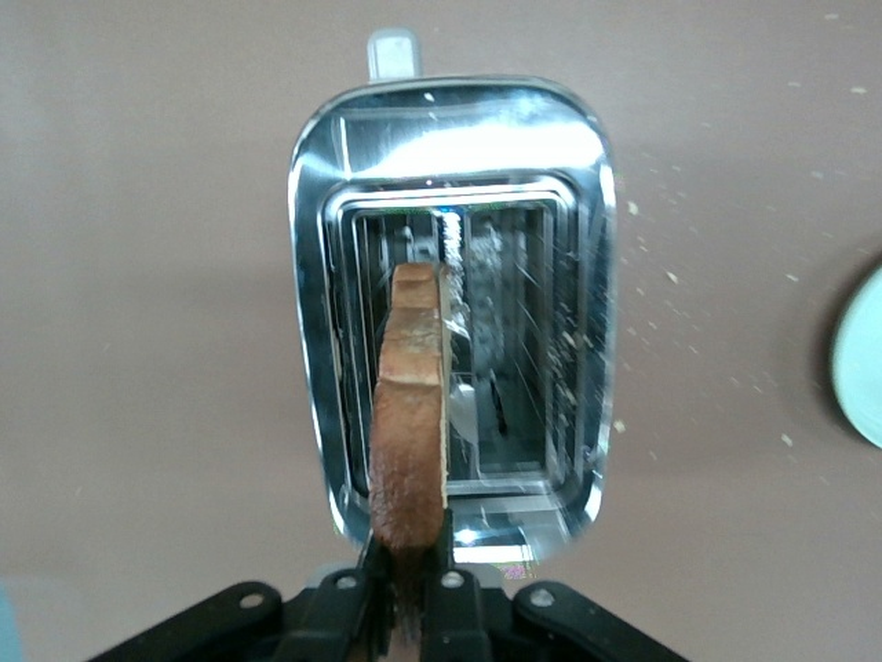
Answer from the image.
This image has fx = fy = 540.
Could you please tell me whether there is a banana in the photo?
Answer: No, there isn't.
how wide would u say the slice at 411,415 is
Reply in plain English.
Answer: Probably around 2.0 centimetres.
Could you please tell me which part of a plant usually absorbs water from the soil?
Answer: The roots usually absorb water from the soil.
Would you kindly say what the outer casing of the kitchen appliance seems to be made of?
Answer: It seems to be made of shiny metal.
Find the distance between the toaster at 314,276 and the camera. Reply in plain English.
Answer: Approximately 24.6 centimetres.
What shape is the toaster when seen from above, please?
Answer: It is roughly a rectangle with rounded corners.
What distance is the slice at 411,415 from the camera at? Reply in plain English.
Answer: Maybe 14.3 centimetres.
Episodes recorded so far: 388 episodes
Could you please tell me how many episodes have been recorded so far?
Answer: So far, 388 episodes have been recorded.
